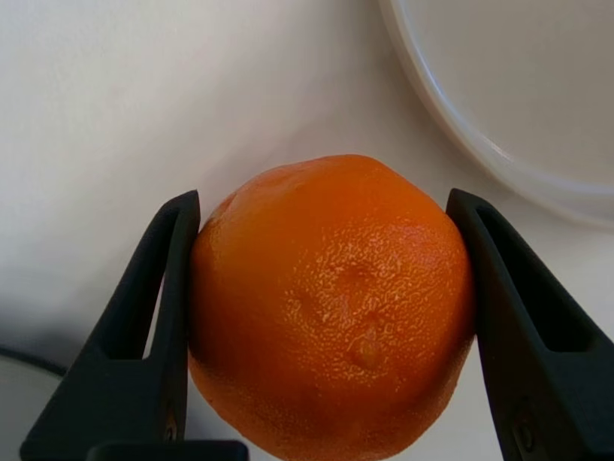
the camera and the spot at pixel (x=564, y=122) less than 9.3 cm apart? True or false?
Answer: False
how far is it the spot at pixel (x=30, y=268) to the spot at pixel (x=435, y=452)
Answer: Roughly 18.3 cm.
Determine whether the spot at pixel (x=400, y=255) is located at a distance greater than 21 cm from the camera. True or false?
Answer: False
By how much does the camera's distance to the spot at pixel (x=435, y=452) exceed its distance to the spot at pixel (x=104, y=231)?
Answer: That's about 5.3 cm.
